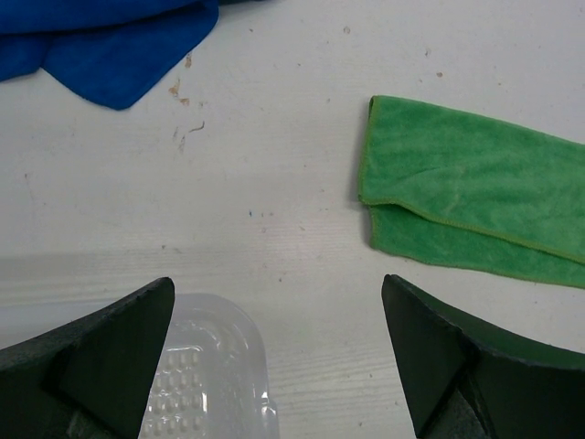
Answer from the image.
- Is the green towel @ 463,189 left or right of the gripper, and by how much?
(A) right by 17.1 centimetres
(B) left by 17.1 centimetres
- A
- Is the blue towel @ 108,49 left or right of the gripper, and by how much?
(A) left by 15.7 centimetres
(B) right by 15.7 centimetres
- A
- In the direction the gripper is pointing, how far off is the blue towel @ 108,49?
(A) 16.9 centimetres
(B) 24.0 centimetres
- B
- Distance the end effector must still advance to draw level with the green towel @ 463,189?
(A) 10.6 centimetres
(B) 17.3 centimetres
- B
